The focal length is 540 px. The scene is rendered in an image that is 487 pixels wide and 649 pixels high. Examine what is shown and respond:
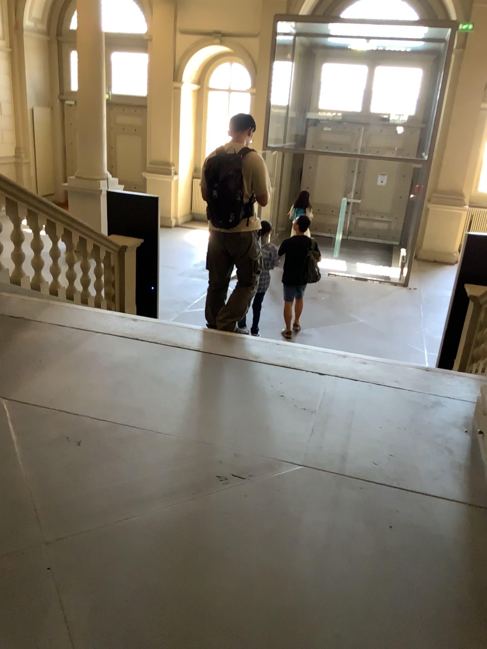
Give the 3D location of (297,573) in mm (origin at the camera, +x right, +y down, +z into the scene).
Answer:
(192, 907, 1909)

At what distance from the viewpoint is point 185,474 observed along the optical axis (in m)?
2.40

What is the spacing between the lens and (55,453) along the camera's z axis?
2445 mm

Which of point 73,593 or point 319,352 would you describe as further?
point 319,352

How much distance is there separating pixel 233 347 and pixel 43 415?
4.61 ft

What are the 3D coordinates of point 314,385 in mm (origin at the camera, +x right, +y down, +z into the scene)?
(441, 416, 3295)

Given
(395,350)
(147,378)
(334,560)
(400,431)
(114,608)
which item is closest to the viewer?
(114,608)

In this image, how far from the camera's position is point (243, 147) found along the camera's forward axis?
12.6ft

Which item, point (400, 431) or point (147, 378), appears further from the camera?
point (147, 378)

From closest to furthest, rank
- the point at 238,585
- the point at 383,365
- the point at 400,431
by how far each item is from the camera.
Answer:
the point at 238,585 → the point at 400,431 → the point at 383,365

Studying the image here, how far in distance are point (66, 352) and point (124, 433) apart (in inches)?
40.8

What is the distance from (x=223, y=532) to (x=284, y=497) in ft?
1.13

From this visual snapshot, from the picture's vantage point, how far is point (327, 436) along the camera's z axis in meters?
2.78

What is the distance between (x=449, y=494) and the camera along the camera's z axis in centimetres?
237

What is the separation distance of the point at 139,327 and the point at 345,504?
6.96ft

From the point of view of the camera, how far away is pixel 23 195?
184 inches

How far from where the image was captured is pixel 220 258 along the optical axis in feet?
13.7

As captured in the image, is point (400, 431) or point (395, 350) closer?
point (400, 431)

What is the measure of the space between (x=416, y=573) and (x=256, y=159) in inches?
115

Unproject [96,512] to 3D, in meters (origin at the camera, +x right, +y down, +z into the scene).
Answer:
(-0.57, 0.76, 2.11)

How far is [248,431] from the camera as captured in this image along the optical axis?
278 cm

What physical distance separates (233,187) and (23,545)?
2664mm

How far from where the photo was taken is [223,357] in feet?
11.8
